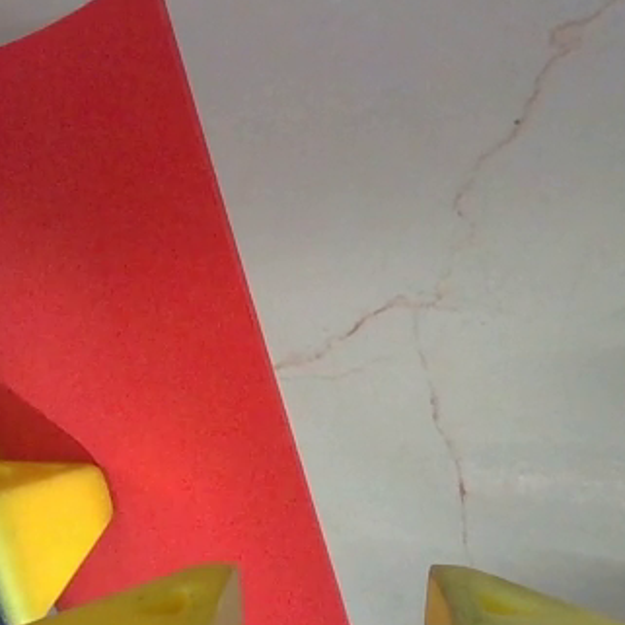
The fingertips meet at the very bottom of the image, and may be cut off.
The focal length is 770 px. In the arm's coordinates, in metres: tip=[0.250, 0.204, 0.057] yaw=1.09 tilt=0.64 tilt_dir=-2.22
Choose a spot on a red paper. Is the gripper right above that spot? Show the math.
Red paper: at (47, 162)
Where the gripper would land: (497, 448)
Error right in the image ≈ -0.116 m
Error up in the image ≈ 0.036 m
Image right, in the arm's axes = (cos(yaw), sin(yaw)) = (cos(1.09), sin(1.09)) = (0.462, 0.887)
Image up, in the arm's axes = (-sin(yaw), cos(yaw)) = (-0.887, 0.462)
Move = error right × image right + error up × image up = -0.116 × (0.462, 0.887) + 0.036 × (-0.887, 0.462) = (-0.086, -0.086) m
Goal = tip + move = (0.250, 0.204) + (-0.086, -0.086) = (0.164, 0.118) m
Distance to move = √((-0.086)² + (-0.086)²) = 0.122 m
Lined up (within 0.02 m)? 0.122 ≥ 0.02, so no
